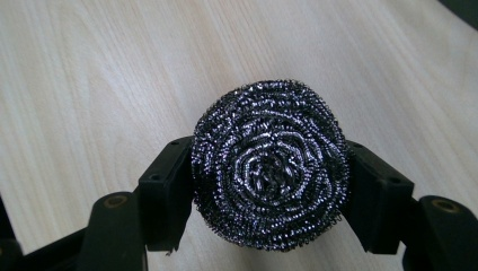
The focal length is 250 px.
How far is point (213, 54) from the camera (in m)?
0.127
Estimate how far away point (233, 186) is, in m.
0.071
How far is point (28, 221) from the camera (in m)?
0.127
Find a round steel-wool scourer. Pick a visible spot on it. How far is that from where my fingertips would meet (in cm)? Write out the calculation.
Where the fingertips would meet: pixel (257, 154), depth: about 11.2 cm
Round steel-wool scourer: pixel (271, 171), depth: about 6.9 cm
Forward = object depth - fingertip depth = 6.9 - 11.2 = -4.3 cm
Right of the fingertips: about 0.0 cm
Down from the fingertips: about 0.2 cm
Straight-line distance = sqrt(forward^2 + right^2 + down^2) = sqrt((-4.3)^2 + 0.0^2 + 0.2^2) = 4.3 cm
